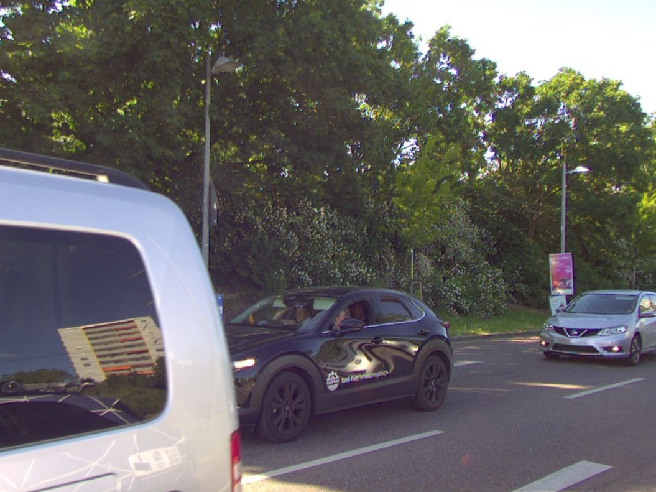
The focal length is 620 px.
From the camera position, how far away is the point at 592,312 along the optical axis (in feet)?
46.3

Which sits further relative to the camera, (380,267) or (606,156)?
(606,156)

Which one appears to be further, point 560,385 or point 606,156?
point 606,156

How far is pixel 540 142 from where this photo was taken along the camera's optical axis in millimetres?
35018

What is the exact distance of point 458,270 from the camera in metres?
27.5

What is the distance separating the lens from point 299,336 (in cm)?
625

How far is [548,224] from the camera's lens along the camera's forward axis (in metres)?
32.5

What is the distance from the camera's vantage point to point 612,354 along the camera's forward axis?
13.5 meters

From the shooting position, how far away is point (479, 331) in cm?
2016

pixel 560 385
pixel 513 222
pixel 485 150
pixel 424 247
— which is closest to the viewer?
pixel 560 385

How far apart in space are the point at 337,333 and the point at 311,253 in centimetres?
1389

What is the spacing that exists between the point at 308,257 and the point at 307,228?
4.42 feet

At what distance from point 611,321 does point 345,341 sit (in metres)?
8.91

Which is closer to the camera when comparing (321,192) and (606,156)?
(321,192)

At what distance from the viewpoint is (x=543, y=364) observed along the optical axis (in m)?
13.0

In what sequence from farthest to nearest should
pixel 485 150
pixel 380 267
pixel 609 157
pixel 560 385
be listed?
pixel 485 150 → pixel 609 157 → pixel 380 267 → pixel 560 385

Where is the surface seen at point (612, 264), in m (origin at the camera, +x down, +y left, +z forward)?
(1.19, -17.46, 42.56)

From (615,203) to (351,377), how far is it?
89.8 ft

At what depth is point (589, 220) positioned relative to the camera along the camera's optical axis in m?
33.4

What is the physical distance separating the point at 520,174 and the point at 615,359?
23.7 meters

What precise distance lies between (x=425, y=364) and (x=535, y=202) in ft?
90.4

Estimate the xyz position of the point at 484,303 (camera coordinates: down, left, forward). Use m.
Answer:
(2.20, -6.00, 25.69)

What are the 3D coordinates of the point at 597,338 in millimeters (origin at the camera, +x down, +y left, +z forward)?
(1824, -5325, 13521)
